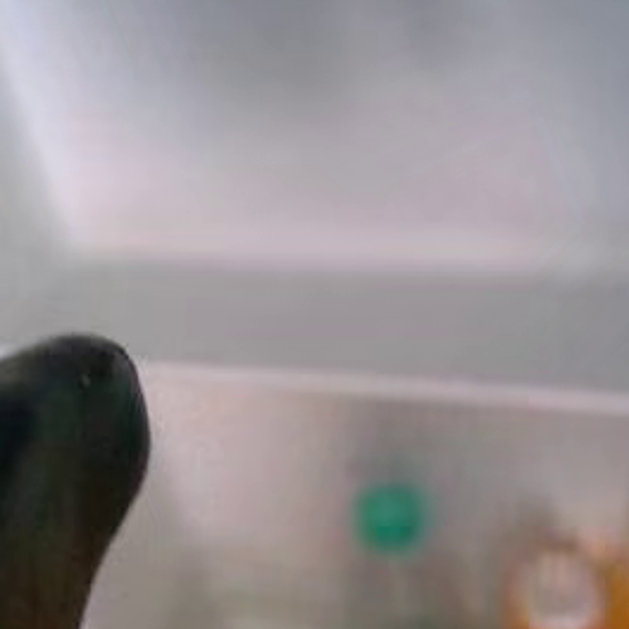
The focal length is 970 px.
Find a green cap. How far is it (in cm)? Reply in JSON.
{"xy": [389, 513], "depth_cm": 44.7}
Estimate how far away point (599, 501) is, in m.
0.43
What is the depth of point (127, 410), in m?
0.10
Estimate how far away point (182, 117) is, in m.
0.34
